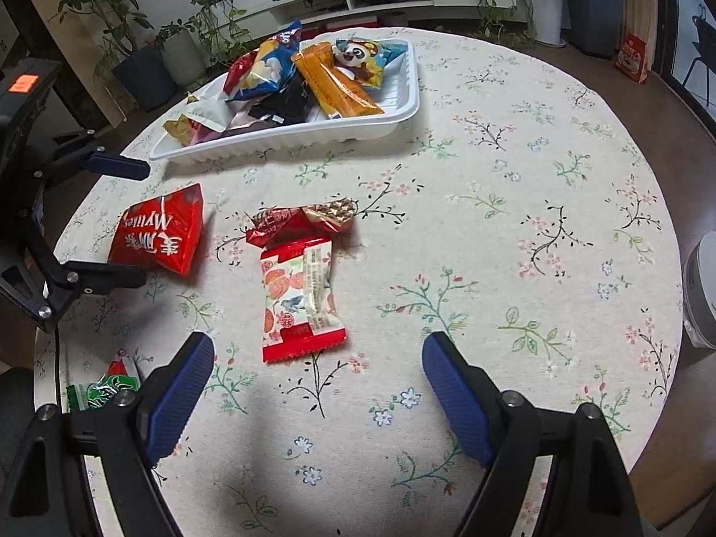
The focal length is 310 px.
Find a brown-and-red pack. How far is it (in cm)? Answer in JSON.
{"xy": [305, 218], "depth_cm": 16.3}
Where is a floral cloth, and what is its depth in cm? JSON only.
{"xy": [517, 206], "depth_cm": 14.8}
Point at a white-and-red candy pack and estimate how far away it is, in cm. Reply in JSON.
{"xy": [300, 301], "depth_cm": 14.0}
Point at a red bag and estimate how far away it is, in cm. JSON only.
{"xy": [160, 236], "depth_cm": 17.1}
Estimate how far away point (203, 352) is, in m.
0.104
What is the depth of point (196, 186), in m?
0.195
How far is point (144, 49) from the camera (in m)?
1.566
